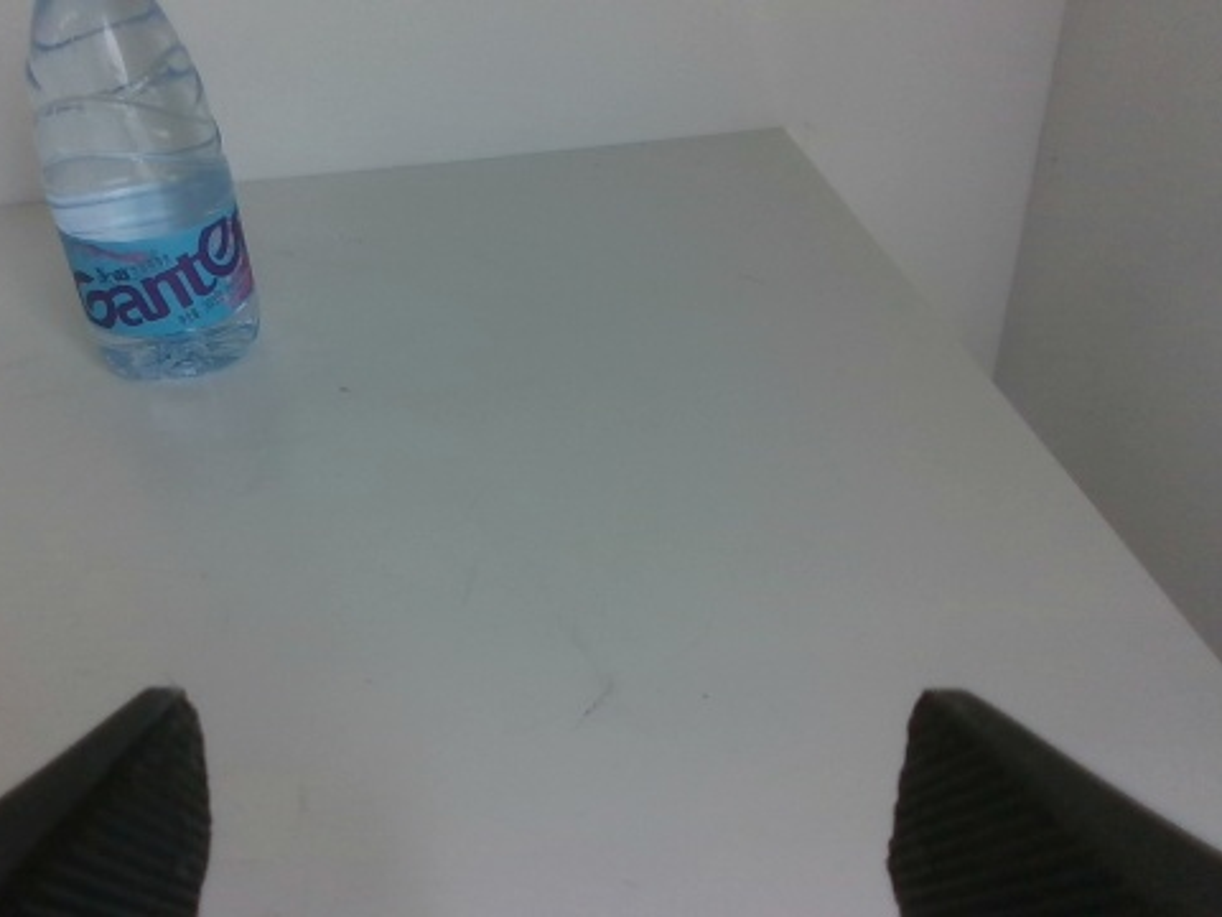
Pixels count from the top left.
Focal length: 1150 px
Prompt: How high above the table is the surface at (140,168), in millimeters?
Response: 88

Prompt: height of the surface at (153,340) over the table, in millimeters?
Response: 24

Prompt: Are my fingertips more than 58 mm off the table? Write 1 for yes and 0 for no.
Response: 1

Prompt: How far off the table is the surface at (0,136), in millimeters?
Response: 42

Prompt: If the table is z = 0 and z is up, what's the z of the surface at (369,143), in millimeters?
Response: 19

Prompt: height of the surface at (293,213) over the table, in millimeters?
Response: 0

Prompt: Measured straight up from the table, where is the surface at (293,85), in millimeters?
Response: 54

